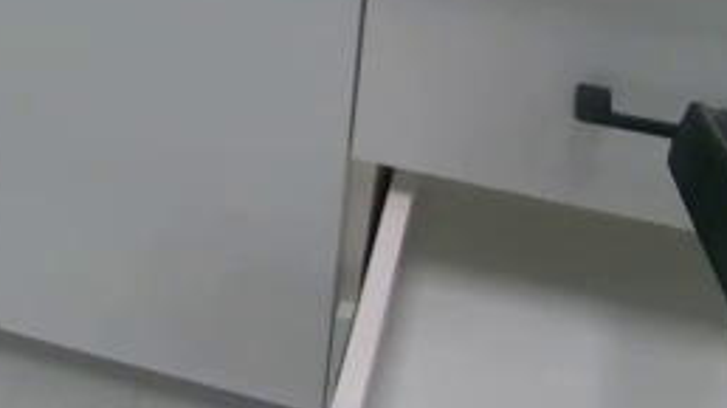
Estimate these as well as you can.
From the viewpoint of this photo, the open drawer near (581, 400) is 77 centimetres away.
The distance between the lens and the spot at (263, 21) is 58 centimetres.
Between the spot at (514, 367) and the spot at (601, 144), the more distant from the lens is the spot at (514, 367).
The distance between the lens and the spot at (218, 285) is 85 centimetres.
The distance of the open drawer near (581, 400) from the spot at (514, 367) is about 6 centimetres.
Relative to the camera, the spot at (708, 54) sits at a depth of 54 centimetres.
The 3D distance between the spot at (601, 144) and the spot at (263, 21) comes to 23 centimetres.
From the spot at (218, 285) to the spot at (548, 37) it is 42 centimetres.
